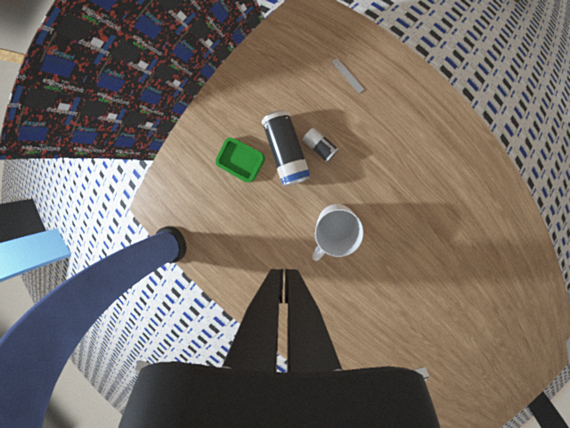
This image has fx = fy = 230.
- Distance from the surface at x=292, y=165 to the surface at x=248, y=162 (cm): 11
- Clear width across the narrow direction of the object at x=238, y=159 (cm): 5
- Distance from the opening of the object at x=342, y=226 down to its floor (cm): 9
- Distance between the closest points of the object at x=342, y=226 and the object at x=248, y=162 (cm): 14
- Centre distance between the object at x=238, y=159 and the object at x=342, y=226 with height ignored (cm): 23
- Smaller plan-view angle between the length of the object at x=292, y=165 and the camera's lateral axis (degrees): 72
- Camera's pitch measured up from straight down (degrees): 13
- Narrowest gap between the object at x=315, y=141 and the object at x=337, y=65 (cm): 12
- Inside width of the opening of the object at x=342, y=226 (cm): 7
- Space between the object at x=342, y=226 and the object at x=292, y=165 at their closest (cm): 6
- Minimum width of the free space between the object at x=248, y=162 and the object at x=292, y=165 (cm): 2
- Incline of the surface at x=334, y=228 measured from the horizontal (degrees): 0
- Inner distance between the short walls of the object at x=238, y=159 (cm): 8
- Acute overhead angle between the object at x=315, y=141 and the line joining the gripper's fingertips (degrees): 41
